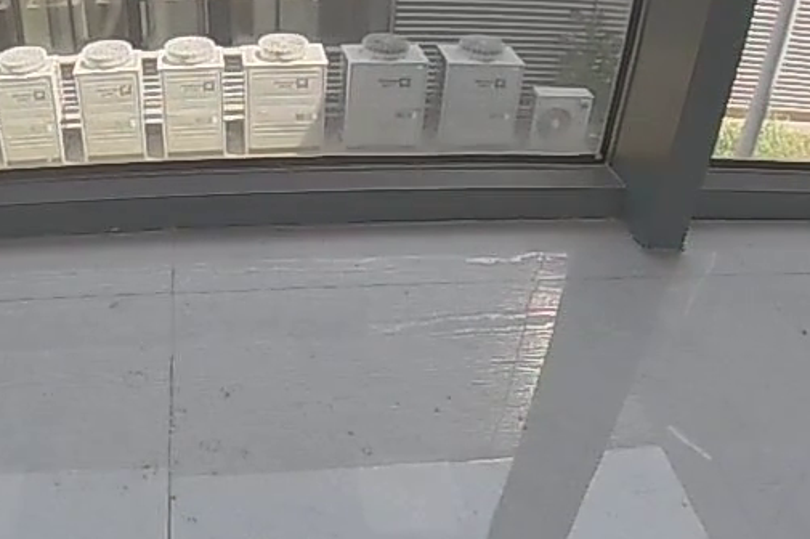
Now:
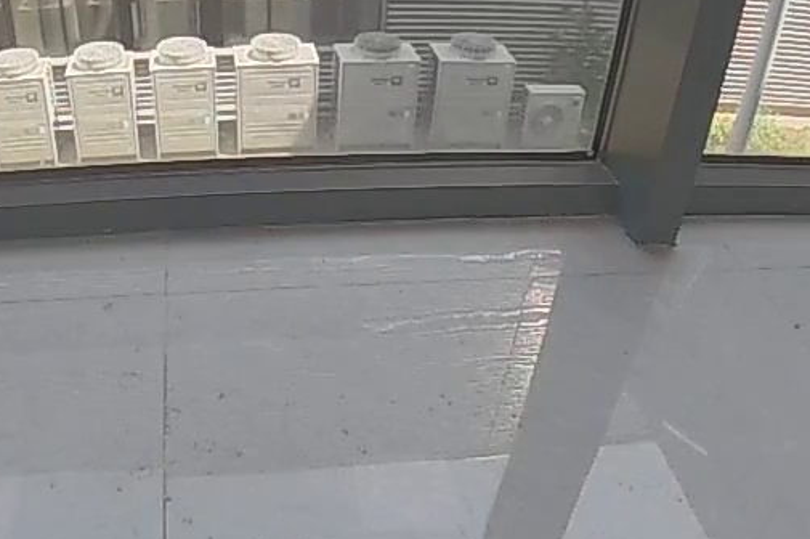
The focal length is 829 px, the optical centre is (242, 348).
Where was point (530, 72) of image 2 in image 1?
[538, 77]
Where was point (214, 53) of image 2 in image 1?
[222, 53]
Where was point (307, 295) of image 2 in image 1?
[313, 296]
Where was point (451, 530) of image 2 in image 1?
[456, 532]
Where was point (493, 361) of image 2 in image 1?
[499, 364]
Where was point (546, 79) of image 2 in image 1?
[554, 82]
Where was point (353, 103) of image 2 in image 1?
[361, 104]
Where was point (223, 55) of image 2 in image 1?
[231, 54]
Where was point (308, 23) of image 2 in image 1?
[316, 23]
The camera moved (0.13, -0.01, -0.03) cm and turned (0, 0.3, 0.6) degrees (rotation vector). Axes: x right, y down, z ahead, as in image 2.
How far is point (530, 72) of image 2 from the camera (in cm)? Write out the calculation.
Same point in image 1: (538, 77)
Lens distortion: too large to triangulate
Depth ≈ 109.8 cm
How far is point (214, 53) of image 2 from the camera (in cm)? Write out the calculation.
Same point in image 1: (222, 53)
Lens distortion: too large to triangulate
Depth ≈ 106.1 cm
